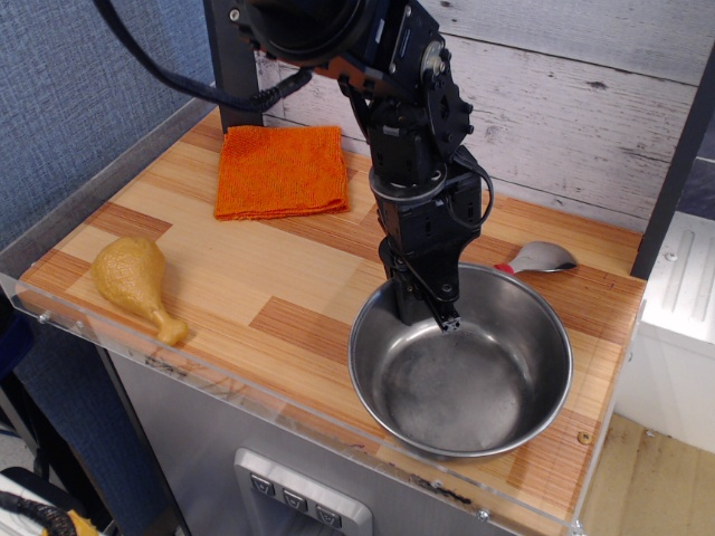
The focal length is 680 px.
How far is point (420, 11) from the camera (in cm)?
26.7
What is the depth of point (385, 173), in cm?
33.5
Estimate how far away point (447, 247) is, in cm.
36.6
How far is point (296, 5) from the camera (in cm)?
20.5
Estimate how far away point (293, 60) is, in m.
0.23
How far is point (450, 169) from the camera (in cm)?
34.4
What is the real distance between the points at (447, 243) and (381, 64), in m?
0.13
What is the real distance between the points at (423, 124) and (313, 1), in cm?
11.2
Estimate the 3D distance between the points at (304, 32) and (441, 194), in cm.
13.8
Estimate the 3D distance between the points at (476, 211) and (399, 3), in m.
0.13
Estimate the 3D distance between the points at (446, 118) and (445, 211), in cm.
5.3
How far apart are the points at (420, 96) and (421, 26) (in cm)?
3.0
